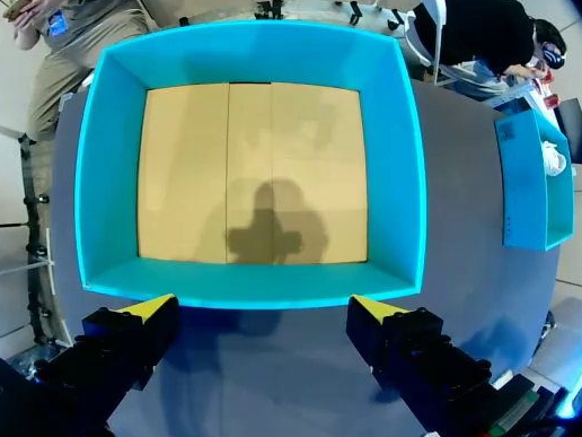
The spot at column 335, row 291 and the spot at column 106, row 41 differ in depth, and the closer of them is the spot at column 335, row 291.
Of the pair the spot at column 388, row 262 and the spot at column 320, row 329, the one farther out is the spot at column 320, row 329.
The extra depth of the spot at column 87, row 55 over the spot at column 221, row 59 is 25 cm.
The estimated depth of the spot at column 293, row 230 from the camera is 34 cm.
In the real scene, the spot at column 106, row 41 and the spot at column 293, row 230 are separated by 97 cm, point to point.
